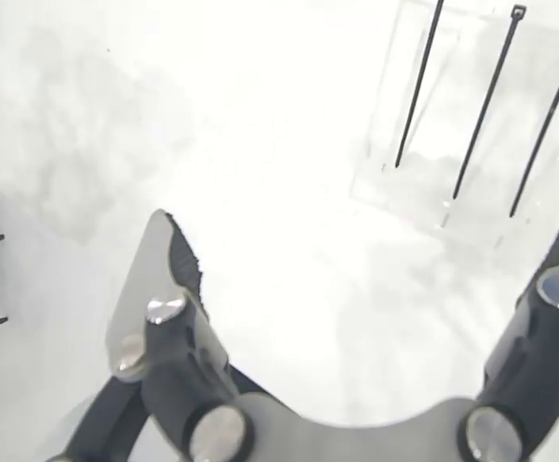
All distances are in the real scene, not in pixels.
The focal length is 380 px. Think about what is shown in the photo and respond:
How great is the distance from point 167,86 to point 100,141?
0.09 meters

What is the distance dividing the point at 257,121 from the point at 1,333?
9.167 ft

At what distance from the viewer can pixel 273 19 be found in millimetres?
208

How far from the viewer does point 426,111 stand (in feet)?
0.57

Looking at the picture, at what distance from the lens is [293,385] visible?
29.3 centimetres

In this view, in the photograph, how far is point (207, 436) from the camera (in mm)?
70

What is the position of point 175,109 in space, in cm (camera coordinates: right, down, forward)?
(-6.9, -8.8, 27.3)

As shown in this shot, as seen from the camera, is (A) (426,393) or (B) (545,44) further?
(A) (426,393)

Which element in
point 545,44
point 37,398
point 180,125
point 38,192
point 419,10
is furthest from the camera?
point 37,398

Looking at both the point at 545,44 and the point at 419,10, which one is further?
the point at 419,10

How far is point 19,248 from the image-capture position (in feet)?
6.96

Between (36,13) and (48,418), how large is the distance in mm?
2785

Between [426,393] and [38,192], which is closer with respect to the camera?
[426,393]

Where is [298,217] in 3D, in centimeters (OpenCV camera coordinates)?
(1.7, -1.0, 24.2)

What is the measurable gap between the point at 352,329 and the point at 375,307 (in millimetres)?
26

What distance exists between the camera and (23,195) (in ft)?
1.36

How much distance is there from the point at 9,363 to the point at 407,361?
2.92 m

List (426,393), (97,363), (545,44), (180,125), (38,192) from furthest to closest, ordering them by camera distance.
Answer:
(97,363) > (38,192) > (180,125) > (426,393) > (545,44)

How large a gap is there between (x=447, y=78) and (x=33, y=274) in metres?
2.35

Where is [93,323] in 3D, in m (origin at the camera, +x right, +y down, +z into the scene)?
(-0.830, 0.421, 2.003)

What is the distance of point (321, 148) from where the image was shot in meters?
0.22

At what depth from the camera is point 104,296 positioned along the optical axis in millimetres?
1889

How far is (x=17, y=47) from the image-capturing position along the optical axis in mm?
347
